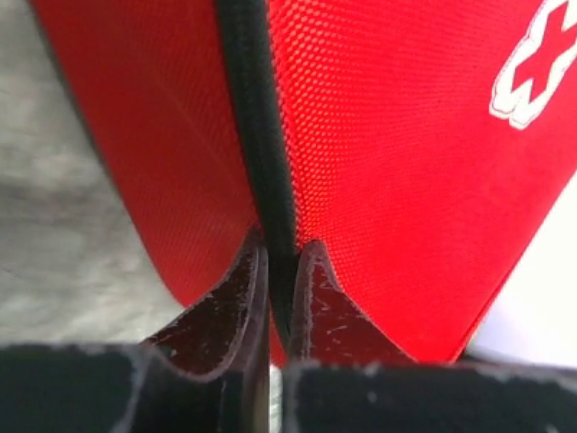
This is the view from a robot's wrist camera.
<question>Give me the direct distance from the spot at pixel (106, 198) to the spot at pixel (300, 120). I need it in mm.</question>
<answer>About 103 mm.</answer>
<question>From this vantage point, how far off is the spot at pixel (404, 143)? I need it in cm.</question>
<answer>About 15.4 cm.</answer>
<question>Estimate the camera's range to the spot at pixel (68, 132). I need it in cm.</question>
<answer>About 17.6 cm.</answer>
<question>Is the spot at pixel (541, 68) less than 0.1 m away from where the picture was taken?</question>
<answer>No.</answer>
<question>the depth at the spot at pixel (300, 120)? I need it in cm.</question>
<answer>About 12.0 cm.</answer>
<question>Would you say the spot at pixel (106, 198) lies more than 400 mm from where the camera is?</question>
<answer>No.</answer>
